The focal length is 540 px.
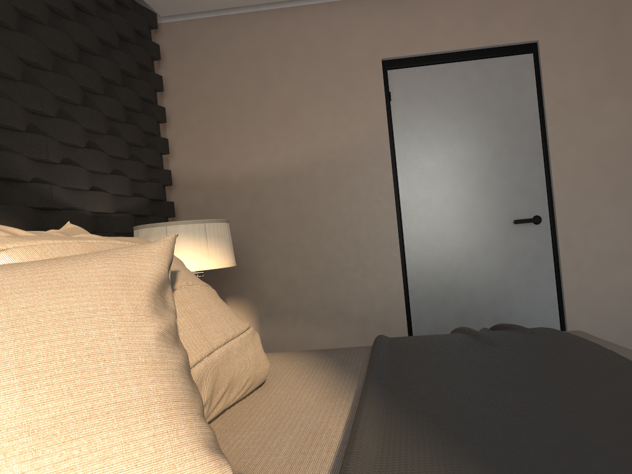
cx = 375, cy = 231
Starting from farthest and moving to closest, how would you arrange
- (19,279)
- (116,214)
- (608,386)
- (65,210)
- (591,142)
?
(591,142), (116,214), (65,210), (608,386), (19,279)

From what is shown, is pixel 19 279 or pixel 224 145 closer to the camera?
pixel 19 279

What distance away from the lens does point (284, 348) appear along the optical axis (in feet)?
11.6

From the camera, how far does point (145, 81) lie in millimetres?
3194

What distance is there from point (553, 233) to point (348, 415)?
271cm

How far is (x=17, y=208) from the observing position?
2019mm

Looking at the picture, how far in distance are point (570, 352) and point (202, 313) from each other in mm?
871

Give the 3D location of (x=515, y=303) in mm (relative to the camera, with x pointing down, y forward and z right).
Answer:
(460, 3483, 893)

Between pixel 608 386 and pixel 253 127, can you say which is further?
pixel 253 127

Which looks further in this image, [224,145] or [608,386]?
[224,145]

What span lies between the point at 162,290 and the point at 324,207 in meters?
2.69

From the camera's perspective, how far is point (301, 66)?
3.53 metres

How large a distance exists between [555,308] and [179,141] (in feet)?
8.78

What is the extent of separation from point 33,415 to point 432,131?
315 cm

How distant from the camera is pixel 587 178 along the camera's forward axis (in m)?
3.40

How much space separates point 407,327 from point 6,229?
259 cm

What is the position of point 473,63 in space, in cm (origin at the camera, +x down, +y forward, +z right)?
(-108, 351, 63)

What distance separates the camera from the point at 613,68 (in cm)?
339

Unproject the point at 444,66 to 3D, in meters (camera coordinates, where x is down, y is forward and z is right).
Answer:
(-1.07, 3.52, 0.44)

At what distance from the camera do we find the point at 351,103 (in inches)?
138

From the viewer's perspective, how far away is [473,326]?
350 cm

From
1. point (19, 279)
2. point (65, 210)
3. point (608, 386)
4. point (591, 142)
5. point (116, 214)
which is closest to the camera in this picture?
point (19, 279)

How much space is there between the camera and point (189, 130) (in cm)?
358
